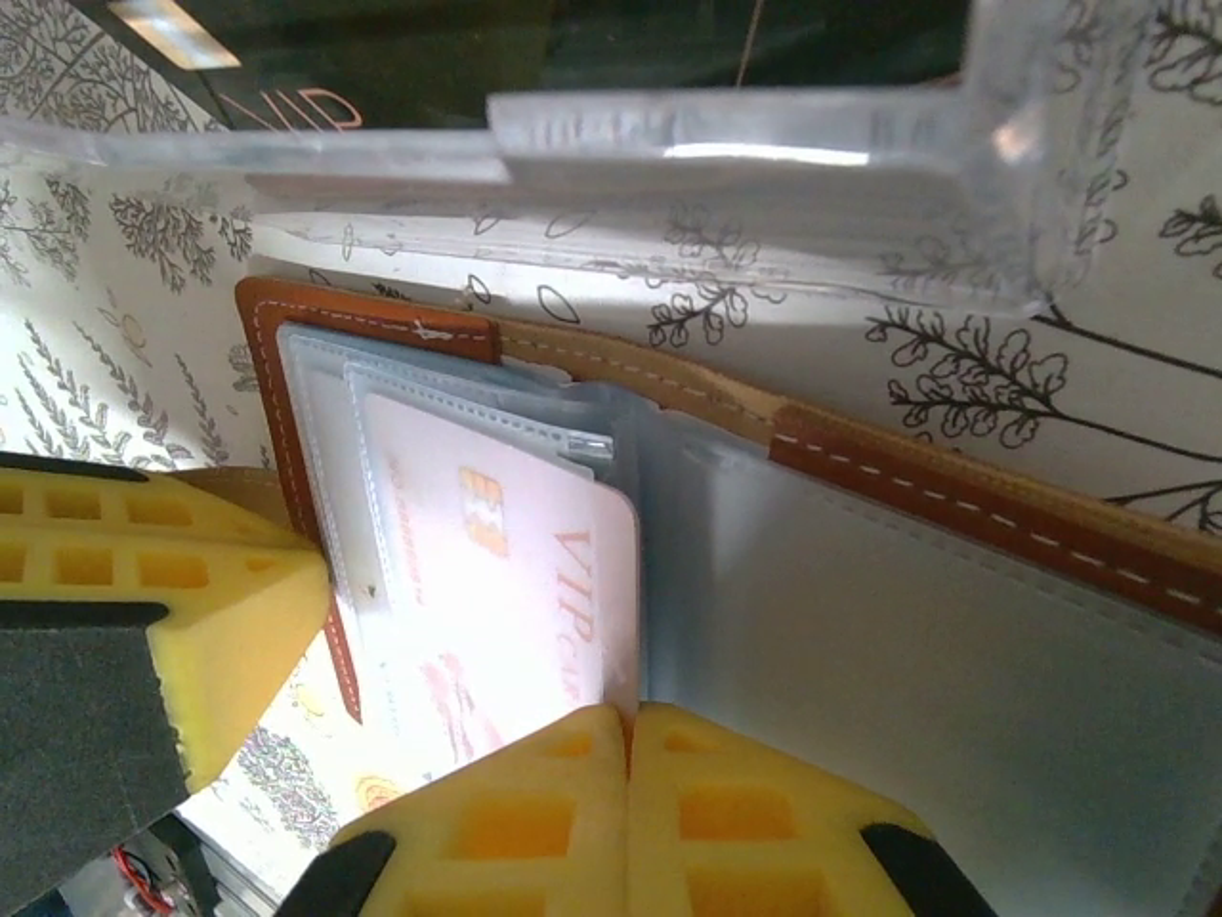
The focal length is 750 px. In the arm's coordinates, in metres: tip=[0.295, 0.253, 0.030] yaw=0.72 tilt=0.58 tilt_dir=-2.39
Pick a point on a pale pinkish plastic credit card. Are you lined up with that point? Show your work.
Pale pinkish plastic credit card: at (506, 574)
Going straight down, the gripper lands at: (687, 667)
Error right in the image ≈ -0.024 m
Error up in the image ≈ 0.013 m
Image right, in the arm's axes = (cos(yaw), sin(yaw)) = (cos(0.72), sin(0.72)) = (0.752, 0.659)
Image up, in the arm's axes = (-sin(yaw), cos(yaw)) = (-0.659, 0.752)
Move = error right × image right + error up × image up = -0.024 × (0.752, 0.659) + 0.013 × (-0.659, 0.752) = (-0.027, -0.006) m
Target = tip + move = (0.295, 0.253) + (-0.027, -0.006) = (0.268, 0.247) m
Distance to move = √((-0.027)² + (-0.006)²) = 0.028 m
Lined up (within 0.02 m)? 0.028 ≥ 0.02, so no
